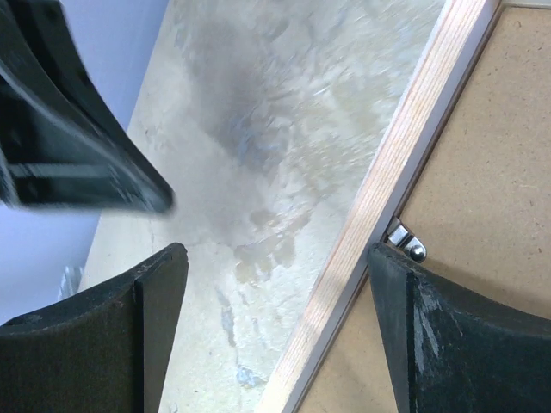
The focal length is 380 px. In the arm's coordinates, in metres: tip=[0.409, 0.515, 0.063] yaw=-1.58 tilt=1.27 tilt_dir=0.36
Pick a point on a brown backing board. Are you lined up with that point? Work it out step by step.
Brown backing board: pixel (522, 212)
Spot straight below the gripper: (327, 255)
Offset right in the image ≈ 0.076 m
Offset up in the image ≈ 0.009 m
Image right, in the arm's axes = (cos(yaw), sin(yaw)) = (cos(-1.58), sin(-1.58)) = (-0.009, -1.000)
Image up, in the arm's axes = (-sin(yaw), cos(yaw)) = (1.000, -0.009)
Move = offset right × image right + offset up × image up = 0.076 × (-0.009, -1.000) + 0.009 × (1.000, -0.009) = (0.008, -0.076) m
Target = tip + move = (0.409, 0.515) + (0.008, -0.076) = (0.417, 0.439) m
Distance to move = √(0.008² + (-0.076)²) = 0.076 m
Lined up (within 0.02 m)? 0.076 ≥ 0.02, so no
